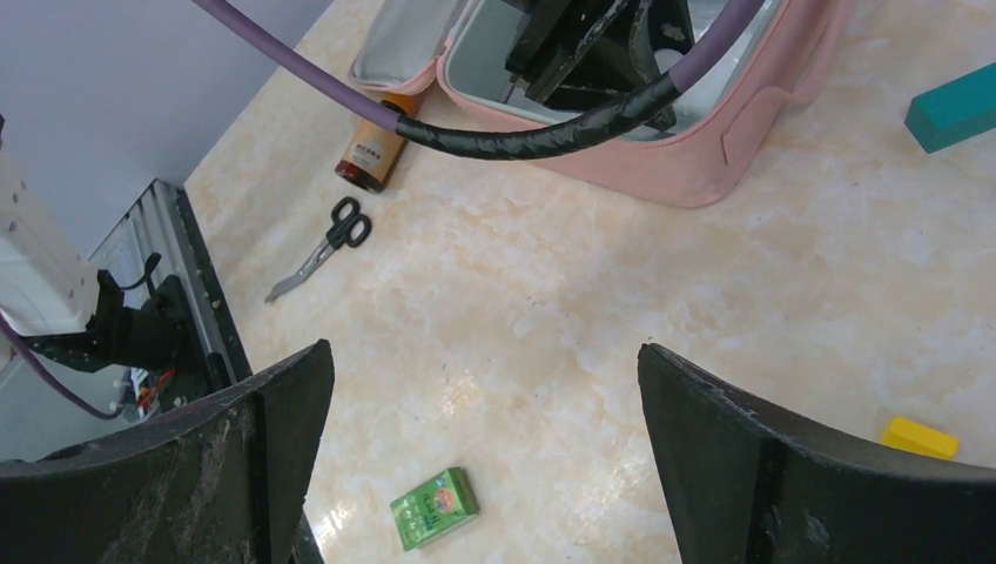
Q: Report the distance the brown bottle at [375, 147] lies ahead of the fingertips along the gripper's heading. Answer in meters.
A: Approx. 0.324 meters.
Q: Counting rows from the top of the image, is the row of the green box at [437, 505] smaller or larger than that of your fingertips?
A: Larger.
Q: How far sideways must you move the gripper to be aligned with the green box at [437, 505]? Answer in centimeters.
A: Left: 3.8 centimeters.
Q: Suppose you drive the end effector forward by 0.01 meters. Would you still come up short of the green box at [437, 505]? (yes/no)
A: Yes.
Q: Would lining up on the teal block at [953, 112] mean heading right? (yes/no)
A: Yes.
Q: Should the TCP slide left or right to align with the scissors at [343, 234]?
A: Left.
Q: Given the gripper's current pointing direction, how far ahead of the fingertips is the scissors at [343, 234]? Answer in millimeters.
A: Approx. 285 millimeters.
